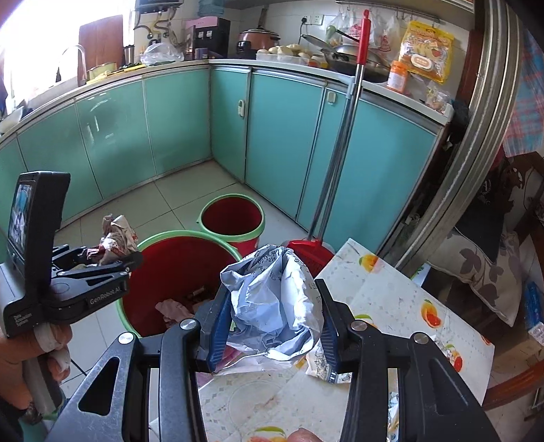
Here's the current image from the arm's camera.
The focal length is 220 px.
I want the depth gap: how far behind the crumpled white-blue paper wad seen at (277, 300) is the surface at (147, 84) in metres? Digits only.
0.770
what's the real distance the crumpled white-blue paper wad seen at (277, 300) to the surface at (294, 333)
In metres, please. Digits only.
0.018
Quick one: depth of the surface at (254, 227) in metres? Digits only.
0.884
